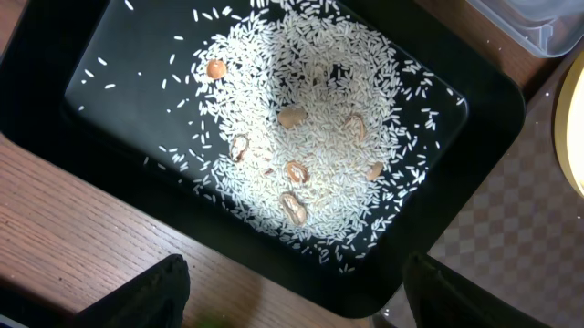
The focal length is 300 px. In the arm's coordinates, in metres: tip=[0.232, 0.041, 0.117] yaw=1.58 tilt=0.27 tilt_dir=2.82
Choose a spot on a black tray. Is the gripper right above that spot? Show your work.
Black tray: at (51, 36)
Where the gripper would land: (278, 176)
Offset right in the picture ≈ -0.129 m
Offset up in the picture ≈ 0.088 m
Picture right, in the arm's axes = (cos(yaw), sin(yaw)) = (cos(1.58), sin(1.58)) = (-0.009, 1.000)
Picture up, in the arm's axes = (-sin(yaw), cos(yaw)) = (-1.000, -0.009)
Move = offset right × picture right + offset up × picture up = -0.129 × (-0.009, 1.000) + 0.088 × (-1.000, -0.009) = (-0.087, -0.130) m
Target = tip + move = (0.232, 0.041) + (-0.087, -0.130) = (0.145, -0.089) m
Length of the move = √((-0.087)² + (-0.130)²) = 0.156 m
Lined up (within 0.02 m)? 0.156 ≥ 0.02, so no
